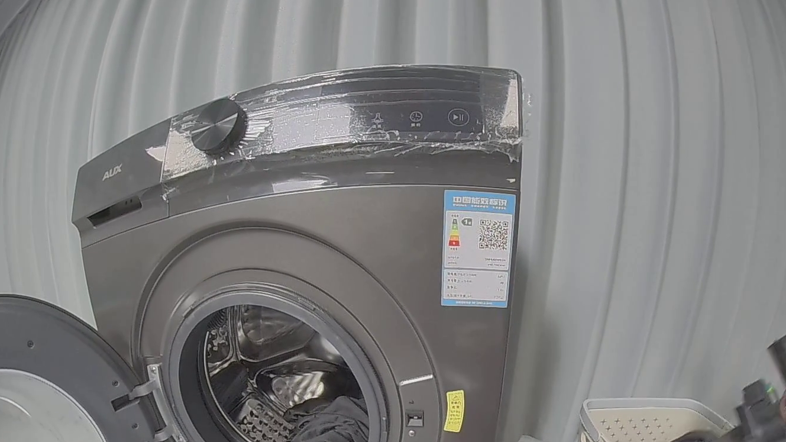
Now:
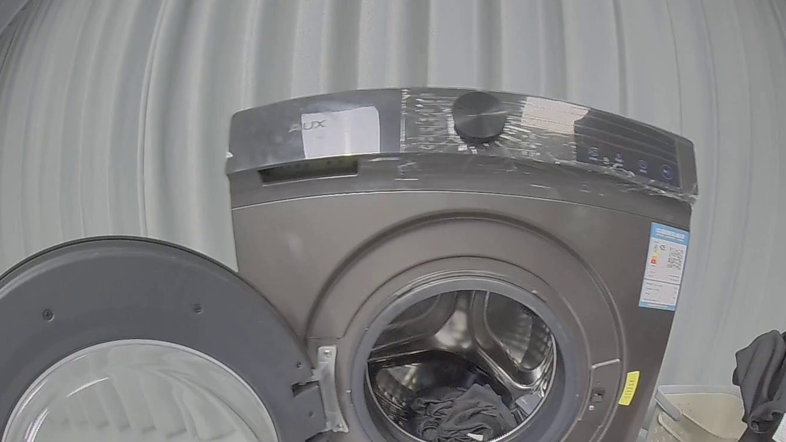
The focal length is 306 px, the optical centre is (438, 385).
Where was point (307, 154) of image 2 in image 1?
[112, 197]
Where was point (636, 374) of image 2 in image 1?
[459, 393]
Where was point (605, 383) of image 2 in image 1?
[421, 404]
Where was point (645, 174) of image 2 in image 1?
[419, 128]
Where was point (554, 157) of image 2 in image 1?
[293, 143]
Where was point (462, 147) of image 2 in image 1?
[204, 161]
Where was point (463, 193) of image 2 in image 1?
[214, 207]
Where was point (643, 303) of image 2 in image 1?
[447, 300]
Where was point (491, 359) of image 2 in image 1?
hidden
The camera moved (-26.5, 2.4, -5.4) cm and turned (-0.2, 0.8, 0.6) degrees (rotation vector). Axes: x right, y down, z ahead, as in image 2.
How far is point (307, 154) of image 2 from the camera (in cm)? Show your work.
Same point in image 1: (112, 197)
Lens distortion: too large to triangulate
Depth by eye ≈ 26.6 cm
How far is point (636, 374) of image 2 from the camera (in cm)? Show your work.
Same point in image 1: (459, 393)
Lens distortion: too large to triangulate
Depth by eye ≈ 39.6 cm
